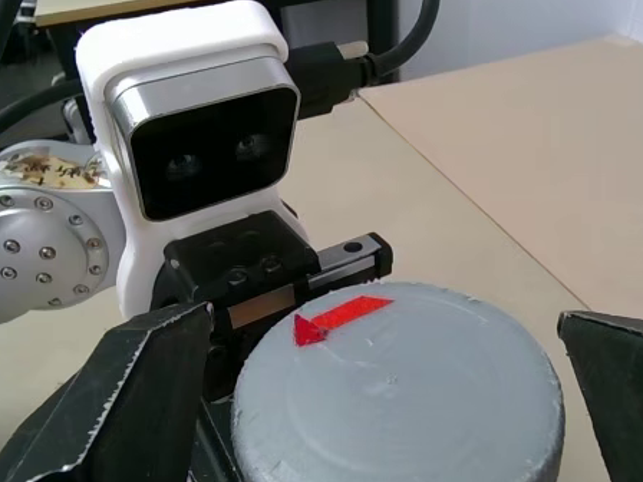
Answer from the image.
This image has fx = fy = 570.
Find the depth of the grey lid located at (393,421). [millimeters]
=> 78 millimeters.
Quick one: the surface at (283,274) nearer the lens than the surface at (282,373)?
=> No.
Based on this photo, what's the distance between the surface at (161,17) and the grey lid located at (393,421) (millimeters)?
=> 112 millimeters.
